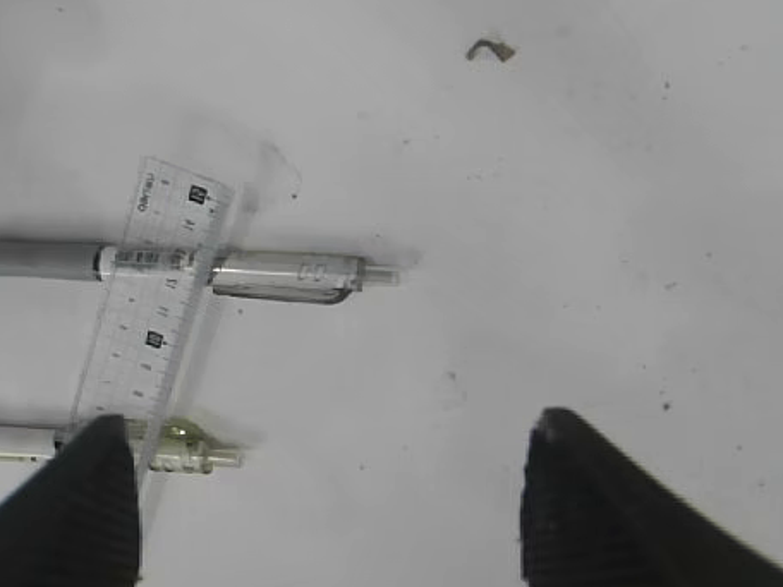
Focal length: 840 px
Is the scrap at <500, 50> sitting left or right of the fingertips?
Right.
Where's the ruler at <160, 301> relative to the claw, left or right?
Left.
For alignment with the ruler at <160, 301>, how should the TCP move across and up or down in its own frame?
5.1 cm to the left / 5.2 cm down.
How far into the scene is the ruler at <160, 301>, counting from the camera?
Approx. 27.3 cm.
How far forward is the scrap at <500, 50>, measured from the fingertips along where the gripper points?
Approx. 14.3 cm.
